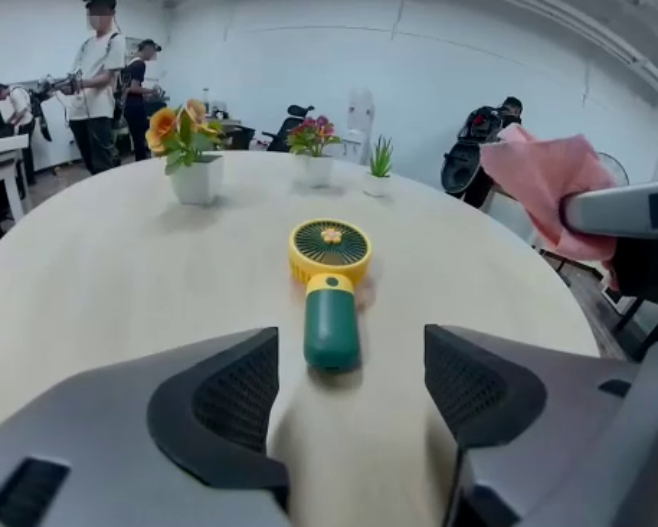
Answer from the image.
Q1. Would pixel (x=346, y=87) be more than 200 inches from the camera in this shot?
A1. No.

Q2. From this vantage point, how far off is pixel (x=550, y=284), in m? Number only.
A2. 0.258

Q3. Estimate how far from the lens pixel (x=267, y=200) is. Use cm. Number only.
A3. 36.6

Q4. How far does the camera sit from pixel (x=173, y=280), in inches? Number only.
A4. 7.6

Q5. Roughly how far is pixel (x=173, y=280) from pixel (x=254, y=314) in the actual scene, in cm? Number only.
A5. 9.0

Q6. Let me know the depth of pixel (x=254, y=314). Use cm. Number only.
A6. 18.0

